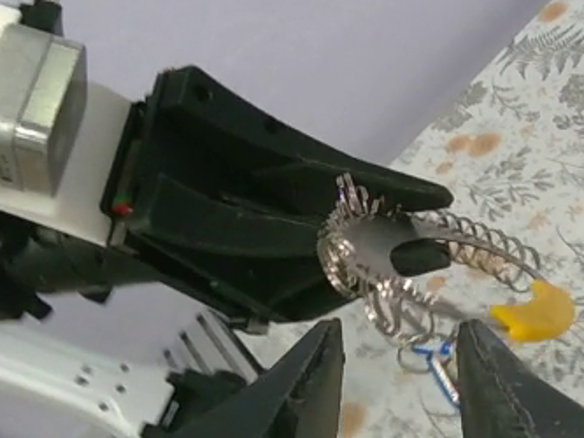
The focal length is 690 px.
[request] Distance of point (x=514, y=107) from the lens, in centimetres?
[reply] 78.8 cm
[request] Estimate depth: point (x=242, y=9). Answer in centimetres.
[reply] 80.7 cm
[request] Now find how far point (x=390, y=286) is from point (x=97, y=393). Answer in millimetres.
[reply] 407 mm
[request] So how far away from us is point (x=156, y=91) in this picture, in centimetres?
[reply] 27.5 cm
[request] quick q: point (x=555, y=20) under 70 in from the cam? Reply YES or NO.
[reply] YES
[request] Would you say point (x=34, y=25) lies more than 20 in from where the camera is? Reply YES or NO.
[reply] NO
